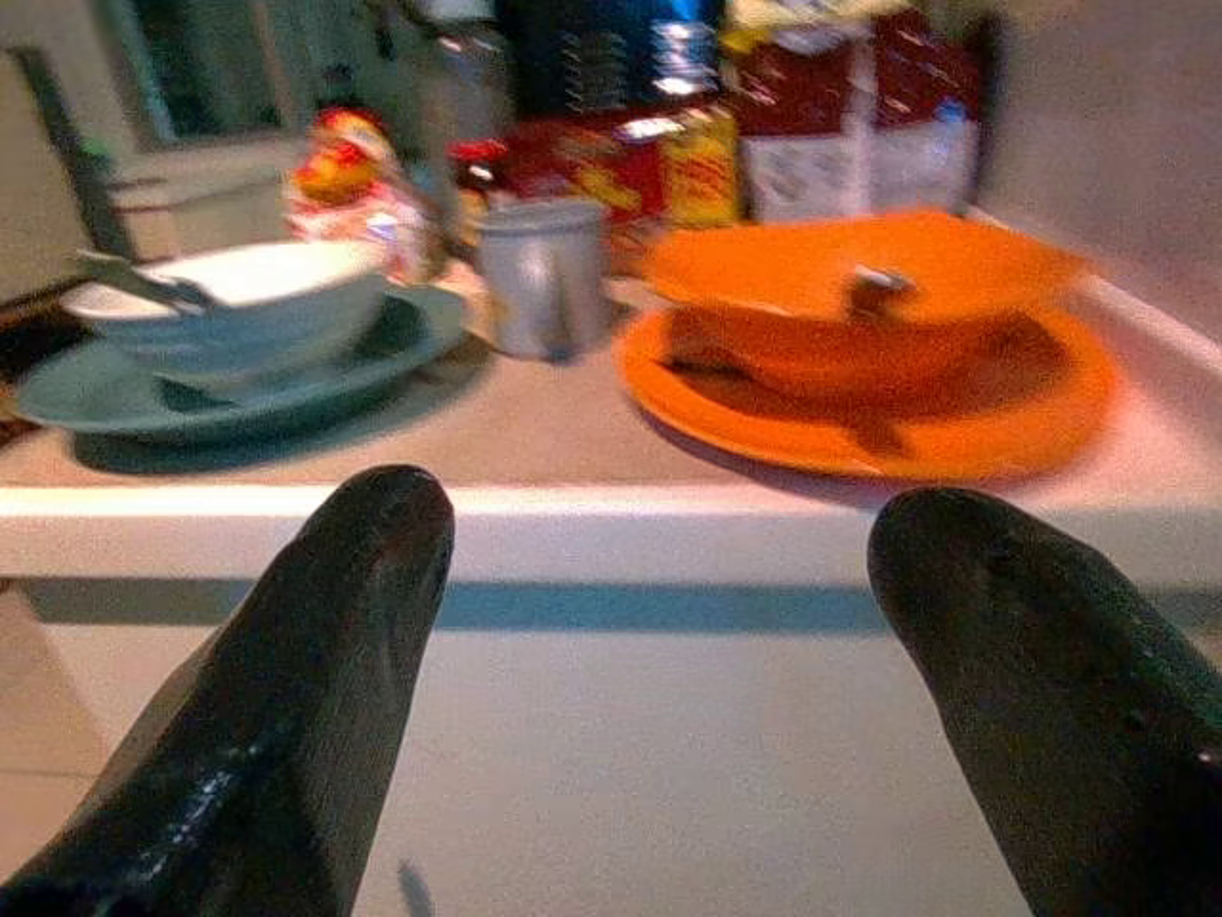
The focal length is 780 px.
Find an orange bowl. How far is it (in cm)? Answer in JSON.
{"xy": [860, 297], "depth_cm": 26.4}
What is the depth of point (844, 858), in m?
0.352
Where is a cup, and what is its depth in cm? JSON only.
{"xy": [545, 270], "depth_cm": 40.7}
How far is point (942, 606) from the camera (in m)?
0.087
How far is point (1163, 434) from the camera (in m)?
0.269
